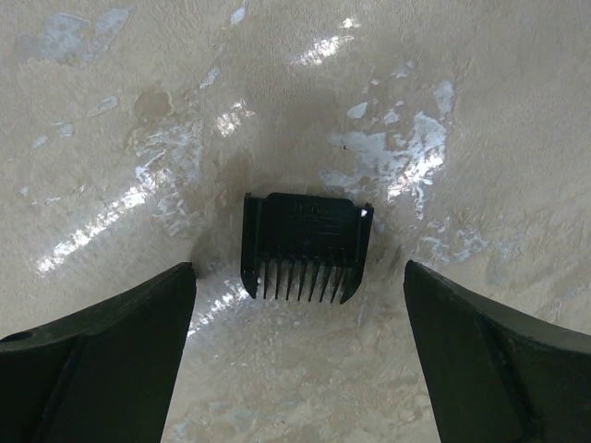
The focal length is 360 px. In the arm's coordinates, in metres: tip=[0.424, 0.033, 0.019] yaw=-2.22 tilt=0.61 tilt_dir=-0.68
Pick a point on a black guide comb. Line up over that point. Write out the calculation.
Black guide comb: pixel (308, 240)
Spot straight below the gripper: (299, 270)
Error right in the image ≈ 0.005 m
Error up in the image ≈ 0.014 m
Image right, in the arm's axes = (cos(yaw), sin(yaw)) = (cos(-2.22), sin(-2.22)) = (-0.605, -0.797)
Image up, in the arm's axes = (-sin(yaw), cos(yaw)) = (0.797, -0.605)
Move = error right * image right + error up * image up = 0.005 * (-0.605, -0.797) + 0.014 * (0.797, -0.605) = (0.008, -0.012) m
Target = tip + move = (0.424, 0.033) + (0.008, -0.012) = (0.432, 0.021) m
Length of the move = sqrt(0.008^2 + (-0.012)^2) = 0.014 m
Already lined up (within 0.02 m)? 0.014 < 0.02, so yes
